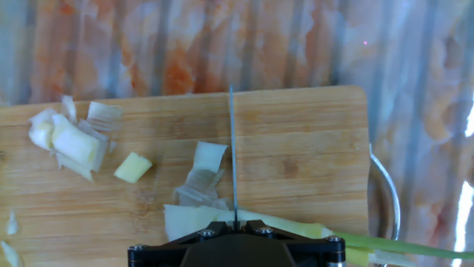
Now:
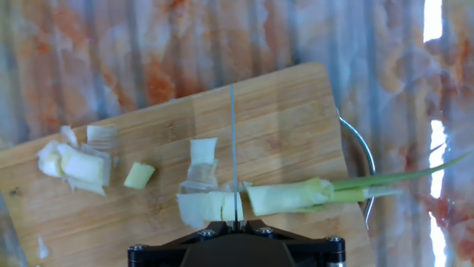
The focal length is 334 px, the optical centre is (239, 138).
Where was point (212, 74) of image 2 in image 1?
[238, 76]
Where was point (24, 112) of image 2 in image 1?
[30, 73]
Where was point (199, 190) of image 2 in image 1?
[194, 200]
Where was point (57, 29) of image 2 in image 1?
out of view
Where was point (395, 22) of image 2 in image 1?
[455, 63]
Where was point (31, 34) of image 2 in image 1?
out of view
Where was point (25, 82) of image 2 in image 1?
[39, 42]
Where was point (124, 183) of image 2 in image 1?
[114, 172]
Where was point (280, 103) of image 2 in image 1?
[306, 123]
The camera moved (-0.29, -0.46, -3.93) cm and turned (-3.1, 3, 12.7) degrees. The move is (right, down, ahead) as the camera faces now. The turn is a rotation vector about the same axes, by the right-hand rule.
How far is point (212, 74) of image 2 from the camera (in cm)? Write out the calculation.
Match in image 1: (238, 76)
Lens distortion: small
Without the rotation = (238, 76) rotated by (3.1, -3, -12.7) degrees = (205, 61)
Shift in y = 61 - 74 = -13 px
Pixels from centre = 61 - 138 = -77 px
Depth = (focal length * move down - pixels from centre * move ahead) / shift = (334 * (-0.46) - (-77) * (-3.93)) / (-13) = (-153.64 - 302.61) / (-13) = -456.25 / (-13) = 35.1 cm
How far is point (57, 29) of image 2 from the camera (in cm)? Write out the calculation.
Match in image 1: out of view, so can't triangulate
Depth: about 33.0 cm
